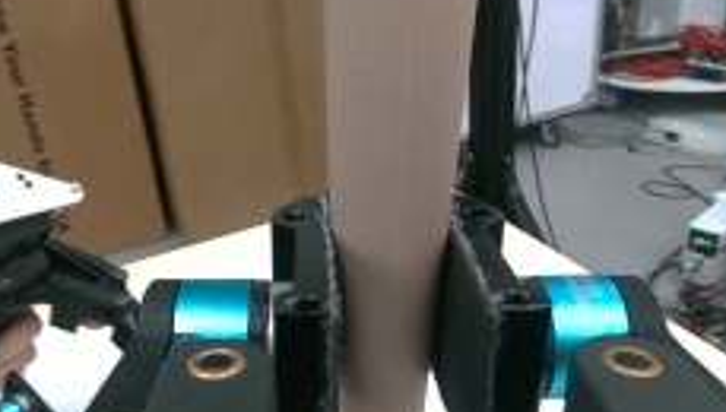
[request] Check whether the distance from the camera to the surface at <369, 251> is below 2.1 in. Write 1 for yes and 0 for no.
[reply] 0
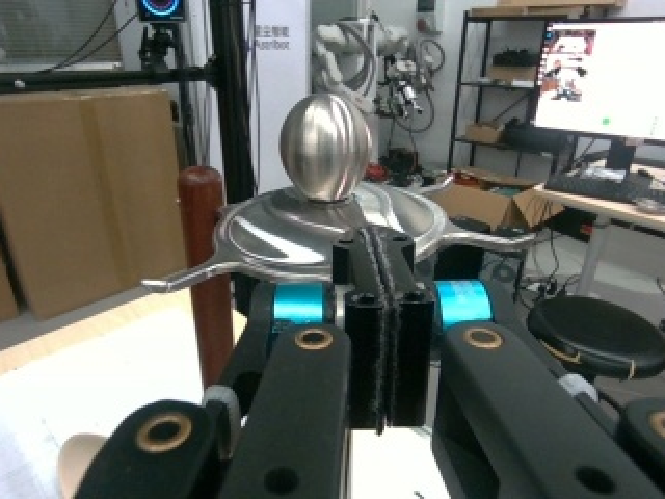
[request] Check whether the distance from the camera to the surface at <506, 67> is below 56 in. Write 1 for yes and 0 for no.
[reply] 0
